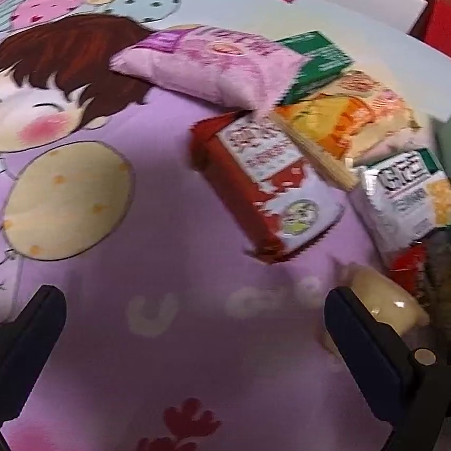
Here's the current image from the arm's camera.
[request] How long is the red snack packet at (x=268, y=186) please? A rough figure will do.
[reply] 7 centimeters
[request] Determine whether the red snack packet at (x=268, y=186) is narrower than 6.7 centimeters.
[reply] yes
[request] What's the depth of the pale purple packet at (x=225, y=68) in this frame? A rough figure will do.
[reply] 14 centimeters
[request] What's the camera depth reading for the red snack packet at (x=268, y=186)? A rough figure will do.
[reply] 14 centimeters
